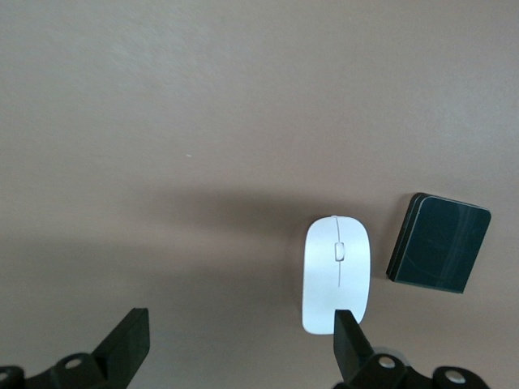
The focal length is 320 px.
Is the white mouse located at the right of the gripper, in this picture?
Yes.
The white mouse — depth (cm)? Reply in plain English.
Approximately 28.1 cm.
